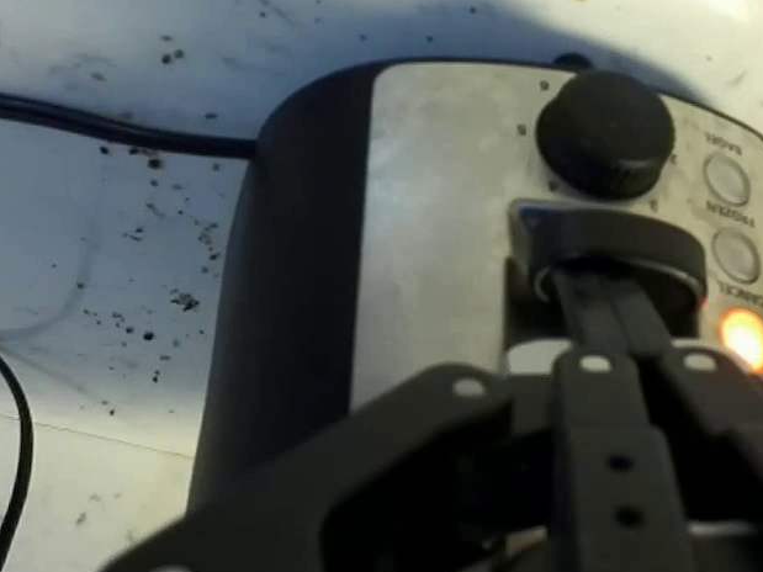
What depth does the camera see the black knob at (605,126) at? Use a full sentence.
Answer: The black knob at (605,126) sits 7.9 inches from the camera.
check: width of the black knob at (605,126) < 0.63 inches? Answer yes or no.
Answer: No.
